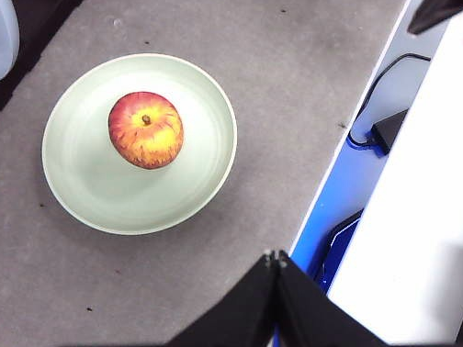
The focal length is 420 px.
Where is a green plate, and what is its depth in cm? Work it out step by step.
Position in the image: (118, 197)
Opposite edges: (42, 144), (235, 144)
Span in pixels = 235 - 42 = 193 px
Actual span ≈ 19.7 cm
Depth = focal length · actual span / span in pixels = 420 · 19.7 / 193 = 42.9 cm
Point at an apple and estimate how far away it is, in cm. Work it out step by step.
Position in the image: (146, 133)
Opposite edges: (146, 92), (146, 168)
Span in pixels = 168 - 92 = 76 px
Actual span ≈ 7.5 cm
Depth = focal length · actual span / span in pixels = 420 · 7.5 / 76 = 41.4 cm
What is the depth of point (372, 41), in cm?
48.7
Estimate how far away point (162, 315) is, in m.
0.408
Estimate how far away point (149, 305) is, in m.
0.411
